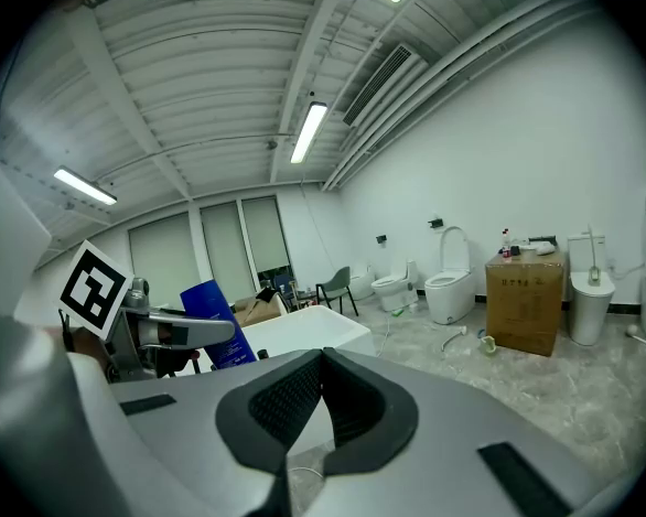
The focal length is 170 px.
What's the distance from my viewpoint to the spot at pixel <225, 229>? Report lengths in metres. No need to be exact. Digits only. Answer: 3.1
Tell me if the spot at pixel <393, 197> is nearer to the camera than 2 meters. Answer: No
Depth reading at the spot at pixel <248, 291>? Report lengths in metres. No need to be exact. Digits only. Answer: 3.2
